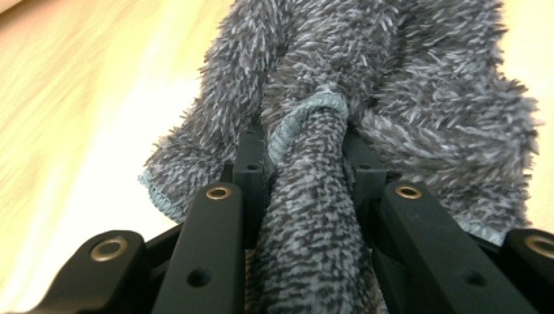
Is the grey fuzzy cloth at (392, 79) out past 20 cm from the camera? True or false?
false
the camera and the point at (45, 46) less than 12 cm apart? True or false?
false
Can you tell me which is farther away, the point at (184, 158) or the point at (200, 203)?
point at (184, 158)
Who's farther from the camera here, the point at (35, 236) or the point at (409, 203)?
point at (35, 236)
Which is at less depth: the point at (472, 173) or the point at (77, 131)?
point at (472, 173)
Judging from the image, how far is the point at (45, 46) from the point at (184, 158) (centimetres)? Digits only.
12.0
